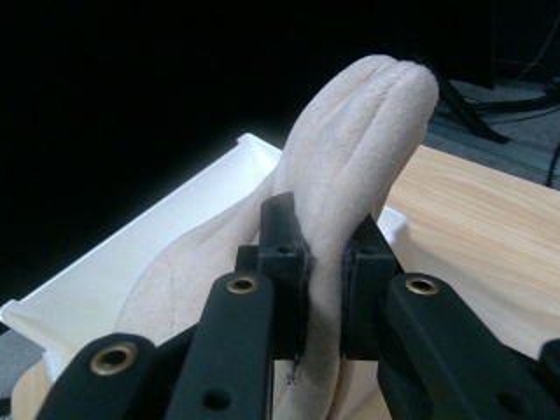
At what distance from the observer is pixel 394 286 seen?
73mm

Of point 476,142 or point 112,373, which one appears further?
point 476,142

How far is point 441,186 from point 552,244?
0.13m

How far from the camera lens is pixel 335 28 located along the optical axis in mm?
1157

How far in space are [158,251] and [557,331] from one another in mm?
358

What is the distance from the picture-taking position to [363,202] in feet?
0.29

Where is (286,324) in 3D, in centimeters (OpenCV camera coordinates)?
(0.1, 2.5, 8.3)

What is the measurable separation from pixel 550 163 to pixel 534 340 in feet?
3.75

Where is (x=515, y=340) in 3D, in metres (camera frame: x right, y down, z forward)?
(0.187, 0.104, 0.304)

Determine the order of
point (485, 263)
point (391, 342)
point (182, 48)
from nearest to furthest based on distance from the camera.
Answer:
point (391, 342), point (485, 263), point (182, 48)

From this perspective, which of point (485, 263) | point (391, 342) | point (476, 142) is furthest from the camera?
point (476, 142)

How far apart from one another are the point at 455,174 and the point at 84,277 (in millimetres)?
419

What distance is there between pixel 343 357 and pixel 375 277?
22 mm

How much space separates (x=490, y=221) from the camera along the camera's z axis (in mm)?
390

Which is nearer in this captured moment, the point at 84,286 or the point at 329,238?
the point at 329,238

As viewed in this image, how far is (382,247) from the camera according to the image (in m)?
0.08

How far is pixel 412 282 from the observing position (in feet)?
0.24

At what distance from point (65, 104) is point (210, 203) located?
0.51m

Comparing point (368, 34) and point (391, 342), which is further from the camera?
point (368, 34)

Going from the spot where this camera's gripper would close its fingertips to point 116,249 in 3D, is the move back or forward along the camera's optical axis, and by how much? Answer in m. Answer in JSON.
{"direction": "forward", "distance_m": 0.254}

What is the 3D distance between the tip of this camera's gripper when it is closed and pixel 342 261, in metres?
0.03

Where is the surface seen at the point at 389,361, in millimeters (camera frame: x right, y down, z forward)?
(21, 29, 74)

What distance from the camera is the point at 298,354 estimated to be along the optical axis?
3.41 inches

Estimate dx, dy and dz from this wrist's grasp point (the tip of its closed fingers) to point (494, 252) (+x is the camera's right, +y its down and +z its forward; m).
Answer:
(0.197, 0.034, 0.251)

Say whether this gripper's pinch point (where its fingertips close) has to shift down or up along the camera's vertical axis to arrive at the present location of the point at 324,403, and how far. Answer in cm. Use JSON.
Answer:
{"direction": "down", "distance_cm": 3.9}

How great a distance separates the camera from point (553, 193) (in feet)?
1.27

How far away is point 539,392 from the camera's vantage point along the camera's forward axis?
0.05 meters
